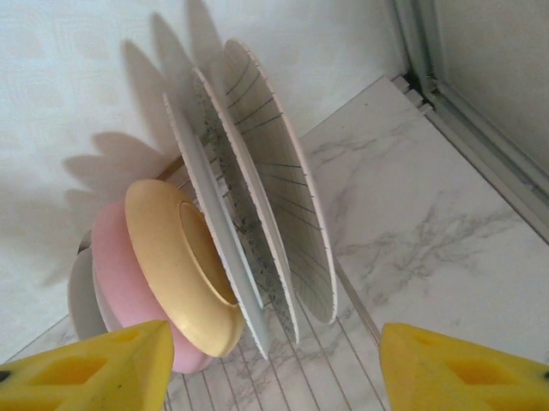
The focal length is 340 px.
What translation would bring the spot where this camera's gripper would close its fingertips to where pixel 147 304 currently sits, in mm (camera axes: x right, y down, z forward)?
(-103, 41, 177)

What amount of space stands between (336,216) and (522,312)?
7.88 inches

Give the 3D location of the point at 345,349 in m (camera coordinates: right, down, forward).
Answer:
(0.075, 0.149, 0.355)

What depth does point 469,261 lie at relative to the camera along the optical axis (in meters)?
0.323

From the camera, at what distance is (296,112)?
1.413 feet

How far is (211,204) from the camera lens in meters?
0.209

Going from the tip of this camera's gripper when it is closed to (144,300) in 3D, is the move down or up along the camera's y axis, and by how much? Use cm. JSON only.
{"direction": "down", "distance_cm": 3.8}

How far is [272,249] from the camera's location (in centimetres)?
19.2

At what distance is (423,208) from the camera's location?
36.0 cm

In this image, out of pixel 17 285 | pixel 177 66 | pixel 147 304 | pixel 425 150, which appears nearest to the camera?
pixel 147 304

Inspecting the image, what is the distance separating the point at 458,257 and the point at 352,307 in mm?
119

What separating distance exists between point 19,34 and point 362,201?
35.2 cm

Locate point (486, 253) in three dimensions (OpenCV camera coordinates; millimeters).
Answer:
(202, 43, 318)

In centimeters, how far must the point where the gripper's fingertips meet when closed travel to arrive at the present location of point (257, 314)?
15.1

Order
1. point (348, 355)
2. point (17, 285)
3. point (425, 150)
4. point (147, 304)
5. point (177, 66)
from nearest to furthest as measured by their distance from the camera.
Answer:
point (147, 304) → point (177, 66) → point (348, 355) → point (425, 150) → point (17, 285)

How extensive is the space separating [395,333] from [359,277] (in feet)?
0.982

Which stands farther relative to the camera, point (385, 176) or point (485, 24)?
point (385, 176)

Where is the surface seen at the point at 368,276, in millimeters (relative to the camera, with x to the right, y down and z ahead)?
(102, 74, 367)

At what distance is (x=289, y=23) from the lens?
33.3cm

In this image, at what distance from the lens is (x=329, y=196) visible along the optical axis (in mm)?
420

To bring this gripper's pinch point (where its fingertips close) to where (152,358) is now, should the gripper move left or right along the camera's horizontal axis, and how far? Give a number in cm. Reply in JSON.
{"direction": "left", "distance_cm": 3.0}

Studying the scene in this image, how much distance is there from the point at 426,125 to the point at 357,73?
10.7 cm

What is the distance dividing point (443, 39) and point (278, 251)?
12.74 inches

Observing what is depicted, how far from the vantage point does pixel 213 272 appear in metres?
0.314

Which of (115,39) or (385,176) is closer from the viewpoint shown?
(115,39)

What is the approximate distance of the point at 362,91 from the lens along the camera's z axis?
445 millimetres

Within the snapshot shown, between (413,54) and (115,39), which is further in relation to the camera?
(413,54)
